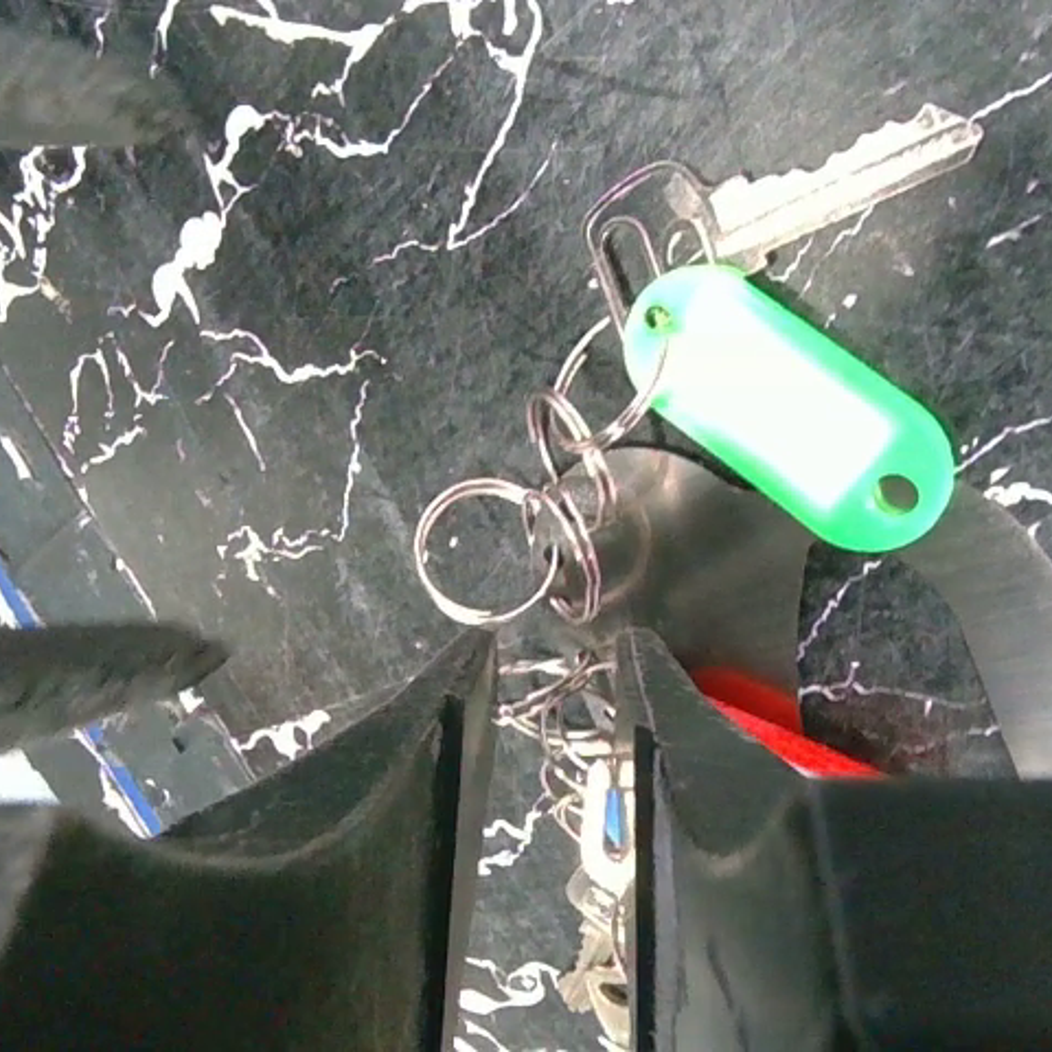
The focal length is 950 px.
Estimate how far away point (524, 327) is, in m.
0.148
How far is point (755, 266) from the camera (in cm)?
12.4
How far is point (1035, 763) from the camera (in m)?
0.131
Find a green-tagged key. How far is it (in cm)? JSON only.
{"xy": [840, 448], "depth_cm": 12.1}
